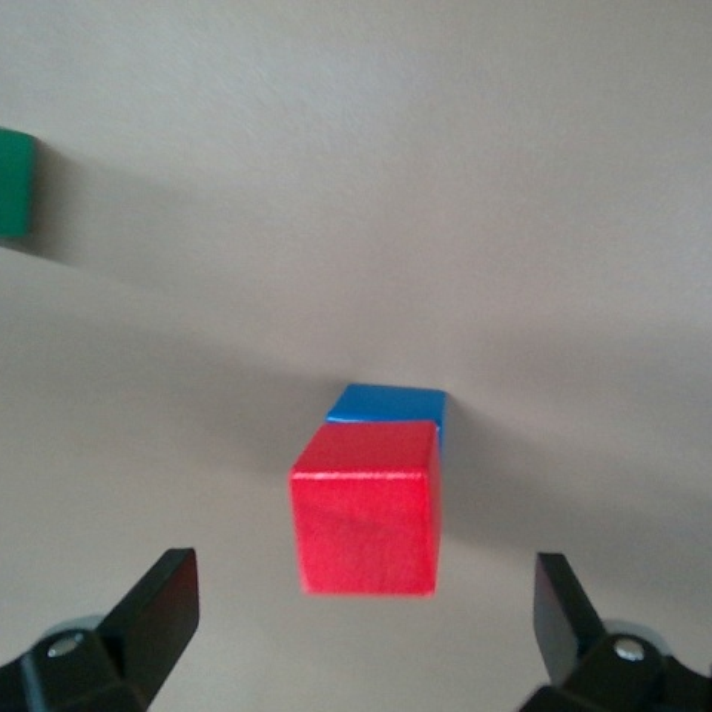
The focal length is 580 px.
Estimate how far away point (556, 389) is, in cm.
28.2
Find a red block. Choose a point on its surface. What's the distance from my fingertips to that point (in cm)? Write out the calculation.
Where the fingertips would meet: pixel (372, 567), depth ≈ 16.4 cm
Red block: pixel (367, 528), depth ≈ 20.9 cm
Ahead = object depth − fingertip depth = 20.9 − 16.4 = 4.5 cm
Right of the fingertips ≈ -0.5 cm
Down from the fingertips ≈ 0.2 cm
Total distance = √(ahead² + right² + down²) = √(4.5² + (-0.5)² + 0.2²) = 4.5 cm
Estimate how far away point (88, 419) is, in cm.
31.1
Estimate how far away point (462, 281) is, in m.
0.28
